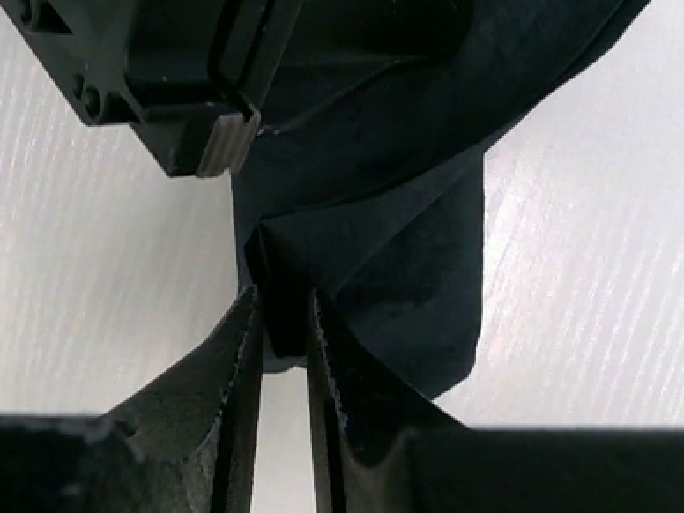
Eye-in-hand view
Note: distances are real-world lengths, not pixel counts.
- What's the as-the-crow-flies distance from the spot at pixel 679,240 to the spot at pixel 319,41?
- 123 millimeters.
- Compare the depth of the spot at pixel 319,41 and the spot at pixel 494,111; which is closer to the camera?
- The spot at pixel 319,41.
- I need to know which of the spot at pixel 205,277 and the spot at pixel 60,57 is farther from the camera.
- The spot at pixel 205,277.
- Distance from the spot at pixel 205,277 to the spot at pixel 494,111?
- 83 millimeters.
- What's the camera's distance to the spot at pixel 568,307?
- 190 millimeters.
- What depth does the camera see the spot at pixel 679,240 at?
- 190 millimeters.
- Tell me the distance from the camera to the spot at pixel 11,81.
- 165 millimeters.
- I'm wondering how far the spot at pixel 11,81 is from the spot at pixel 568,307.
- 156 millimeters.
